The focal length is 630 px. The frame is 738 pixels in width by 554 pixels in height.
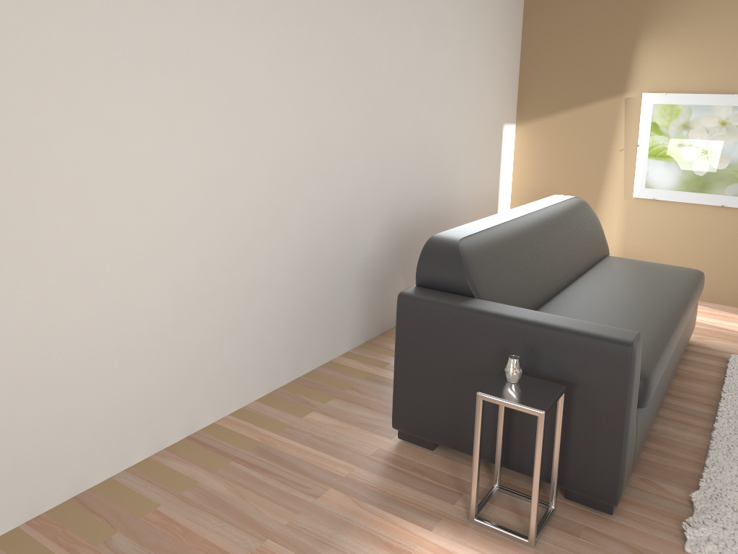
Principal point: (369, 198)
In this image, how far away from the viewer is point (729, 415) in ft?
9.65

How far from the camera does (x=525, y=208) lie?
364cm

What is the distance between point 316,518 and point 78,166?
56.3 inches

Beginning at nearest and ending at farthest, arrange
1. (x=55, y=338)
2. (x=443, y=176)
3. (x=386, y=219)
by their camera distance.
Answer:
(x=55, y=338)
(x=386, y=219)
(x=443, y=176)

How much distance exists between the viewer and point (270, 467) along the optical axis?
2.45 m

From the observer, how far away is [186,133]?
2.48 m

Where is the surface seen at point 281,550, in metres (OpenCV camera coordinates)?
(-0.28, 1.11, 2.00)

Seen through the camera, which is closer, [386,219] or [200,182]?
[200,182]

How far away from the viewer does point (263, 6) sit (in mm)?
2758

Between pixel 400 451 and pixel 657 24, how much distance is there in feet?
12.6

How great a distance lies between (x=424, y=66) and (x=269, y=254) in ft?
5.70

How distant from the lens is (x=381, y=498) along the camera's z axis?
2.28 meters

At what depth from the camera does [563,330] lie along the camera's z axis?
2.21 metres

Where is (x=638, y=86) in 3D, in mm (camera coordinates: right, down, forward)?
(2097, -874, 4941)

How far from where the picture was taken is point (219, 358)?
277 cm

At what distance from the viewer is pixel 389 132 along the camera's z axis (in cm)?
375

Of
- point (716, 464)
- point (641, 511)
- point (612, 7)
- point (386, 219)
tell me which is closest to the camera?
point (641, 511)

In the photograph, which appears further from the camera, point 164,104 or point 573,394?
point 164,104

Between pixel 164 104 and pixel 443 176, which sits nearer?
pixel 164 104

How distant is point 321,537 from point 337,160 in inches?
71.8

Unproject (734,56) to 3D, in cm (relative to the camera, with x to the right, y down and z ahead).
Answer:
(263, -102, 457)

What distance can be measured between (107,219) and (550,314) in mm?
1638

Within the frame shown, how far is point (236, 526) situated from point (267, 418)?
734 millimetres
